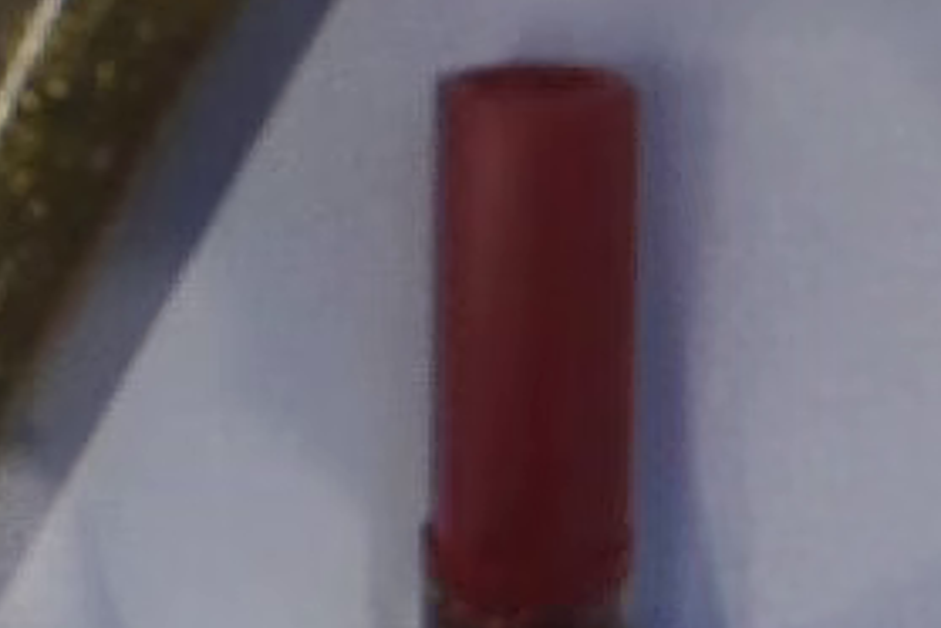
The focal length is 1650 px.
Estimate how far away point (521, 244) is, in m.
0.10
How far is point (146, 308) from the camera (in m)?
0.11
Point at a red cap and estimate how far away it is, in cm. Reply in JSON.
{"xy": [537, 248], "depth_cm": 9.6}
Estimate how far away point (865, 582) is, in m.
0.12
